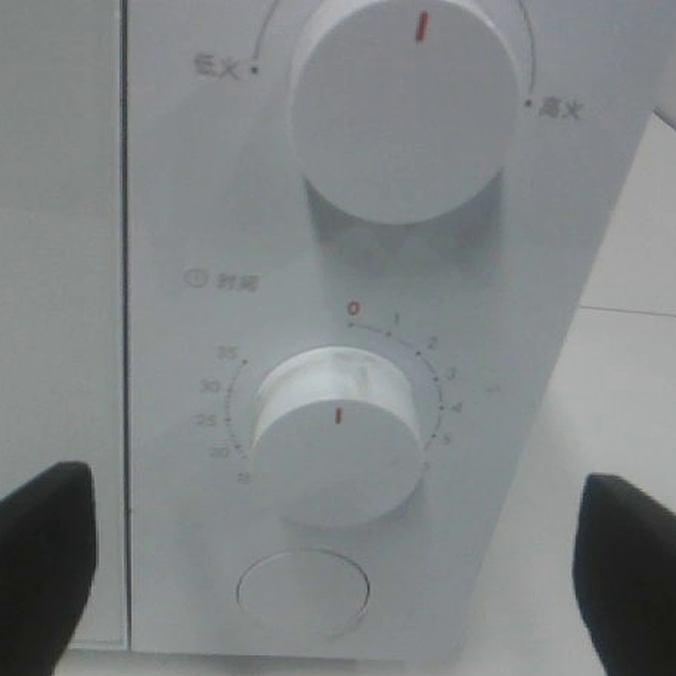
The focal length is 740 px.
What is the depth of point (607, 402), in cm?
36.9
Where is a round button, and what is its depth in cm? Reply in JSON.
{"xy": [303, 595], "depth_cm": 19.4}
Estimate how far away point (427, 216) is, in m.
0.12
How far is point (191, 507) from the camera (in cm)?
17.6
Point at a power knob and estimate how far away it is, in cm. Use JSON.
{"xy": [403, 104], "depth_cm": 11.4}
